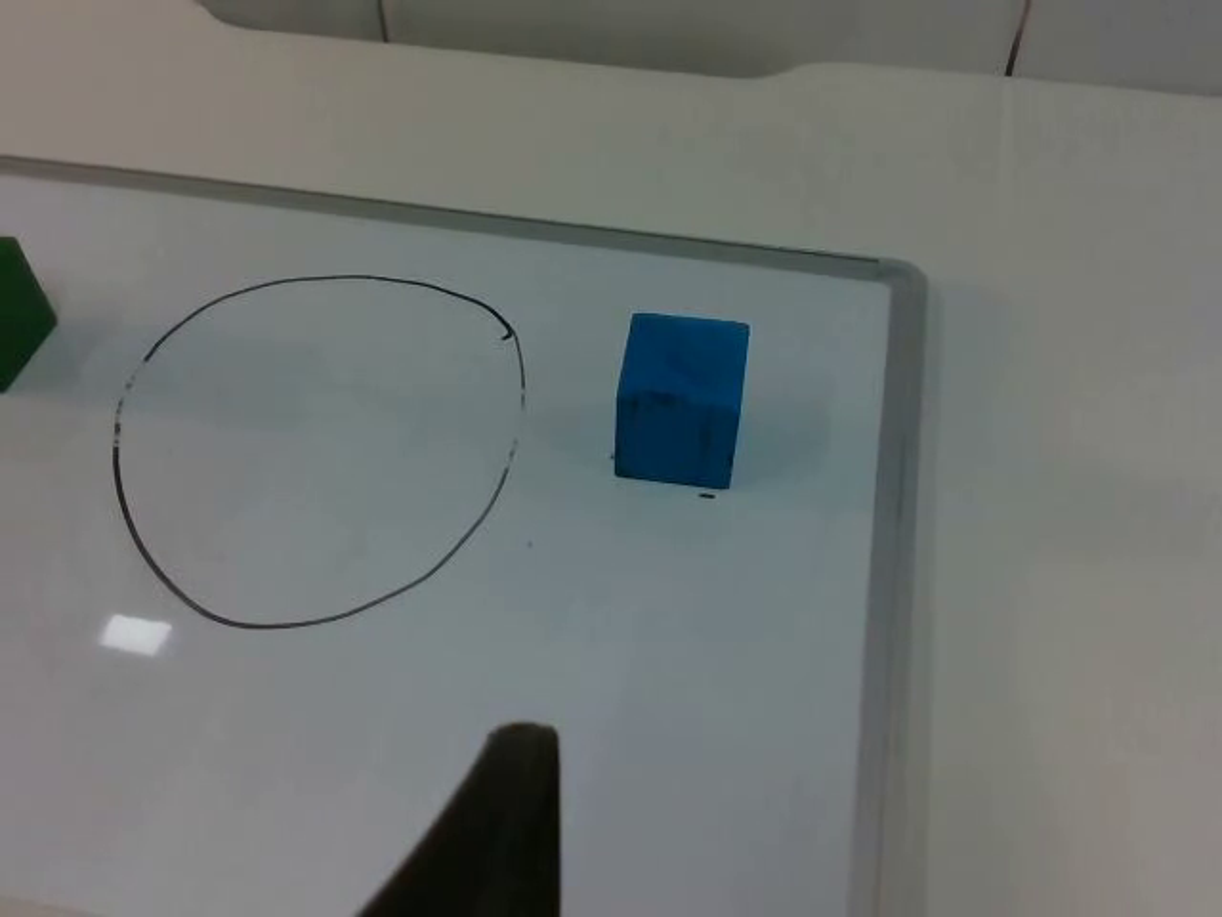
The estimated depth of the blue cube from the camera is 45 cm.
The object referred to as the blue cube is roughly 7 cm long.
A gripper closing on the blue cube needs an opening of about 5 cm.
